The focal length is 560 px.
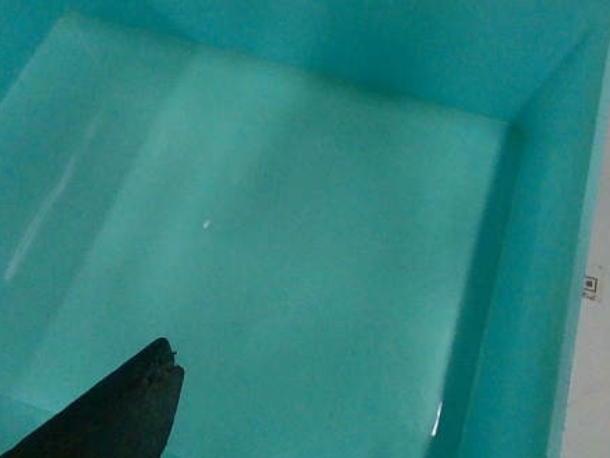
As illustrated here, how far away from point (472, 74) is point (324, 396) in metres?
0.179

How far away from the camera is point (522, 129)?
0.984 ft

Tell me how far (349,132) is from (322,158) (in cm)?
2.2

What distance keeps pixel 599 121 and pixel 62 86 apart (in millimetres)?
289

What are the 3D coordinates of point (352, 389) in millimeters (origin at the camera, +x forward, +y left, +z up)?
(256, -22, -74)

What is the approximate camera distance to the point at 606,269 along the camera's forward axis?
10.70 inches

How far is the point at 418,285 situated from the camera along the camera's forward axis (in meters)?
0.274

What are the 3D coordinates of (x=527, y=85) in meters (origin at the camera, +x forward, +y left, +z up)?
(0.276, -0.114, 0.074)

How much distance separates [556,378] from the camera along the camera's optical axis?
0.157 m

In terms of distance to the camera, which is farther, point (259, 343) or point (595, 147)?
point (259, 343)

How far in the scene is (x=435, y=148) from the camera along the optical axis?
0.305m

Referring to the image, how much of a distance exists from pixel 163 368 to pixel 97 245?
21.5 cm

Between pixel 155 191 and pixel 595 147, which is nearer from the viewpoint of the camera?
pixel 595 147

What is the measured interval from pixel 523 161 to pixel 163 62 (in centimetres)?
21.6

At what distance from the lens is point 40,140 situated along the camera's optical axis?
323mm

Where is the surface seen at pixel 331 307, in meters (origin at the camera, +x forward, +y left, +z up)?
(0.272, -0.013, -0.039)

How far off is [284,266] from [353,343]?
53 mm

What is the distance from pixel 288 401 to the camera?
0.838 ft

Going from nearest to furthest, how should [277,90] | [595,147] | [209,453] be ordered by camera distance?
1. [595,147]
2. [209,453]
3. [277,90]

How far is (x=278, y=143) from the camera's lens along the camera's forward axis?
313mm

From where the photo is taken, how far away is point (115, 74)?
1.112 feet

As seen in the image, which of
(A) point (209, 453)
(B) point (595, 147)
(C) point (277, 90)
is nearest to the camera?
(B) point (595, 147)
